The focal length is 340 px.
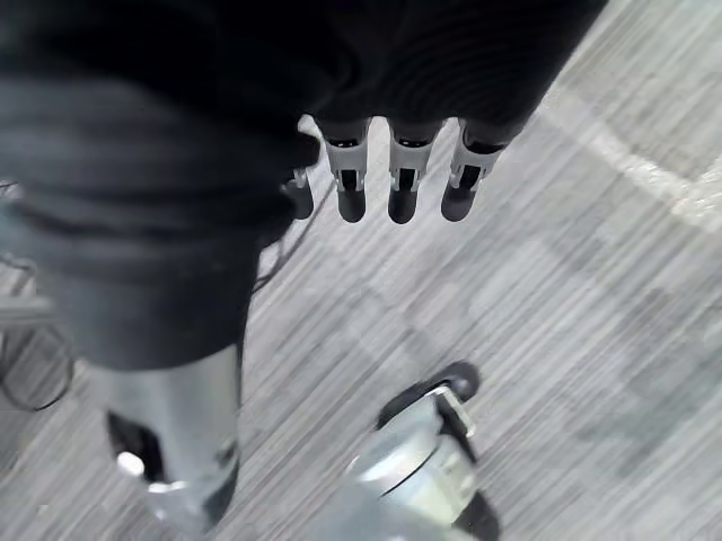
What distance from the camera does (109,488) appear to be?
67.7cm

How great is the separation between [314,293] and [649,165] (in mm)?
558

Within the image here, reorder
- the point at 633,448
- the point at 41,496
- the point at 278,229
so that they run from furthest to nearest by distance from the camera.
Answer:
the point at 41,496 → the point at 633,448 → the point at 278,229

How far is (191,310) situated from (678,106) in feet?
2.41

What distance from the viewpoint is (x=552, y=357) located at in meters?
0.52

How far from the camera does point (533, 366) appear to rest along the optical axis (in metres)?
0.52

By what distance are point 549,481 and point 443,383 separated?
0.21 metres

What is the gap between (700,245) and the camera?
0.49 metres

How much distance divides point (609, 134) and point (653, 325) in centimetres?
29.4

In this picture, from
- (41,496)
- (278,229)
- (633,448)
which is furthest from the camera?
(41,496)

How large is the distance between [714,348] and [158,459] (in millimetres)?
689

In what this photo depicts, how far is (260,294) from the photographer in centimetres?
62.9

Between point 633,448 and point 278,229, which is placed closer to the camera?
point 278,229

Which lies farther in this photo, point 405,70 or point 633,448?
point 633,448

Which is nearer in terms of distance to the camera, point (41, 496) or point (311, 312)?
point (311, 312)

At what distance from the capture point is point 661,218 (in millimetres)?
499

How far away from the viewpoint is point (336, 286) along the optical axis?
597mm

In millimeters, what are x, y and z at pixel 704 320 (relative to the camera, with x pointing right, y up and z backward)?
(505, -53, -480)

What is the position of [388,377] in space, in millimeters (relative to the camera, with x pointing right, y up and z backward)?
(61, -156, -570)

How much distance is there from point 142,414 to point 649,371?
0.64m

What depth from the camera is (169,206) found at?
0.170 feet

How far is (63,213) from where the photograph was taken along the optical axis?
0.05 meters

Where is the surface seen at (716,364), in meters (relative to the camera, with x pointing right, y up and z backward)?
(0.517, -0.115, -0.472)
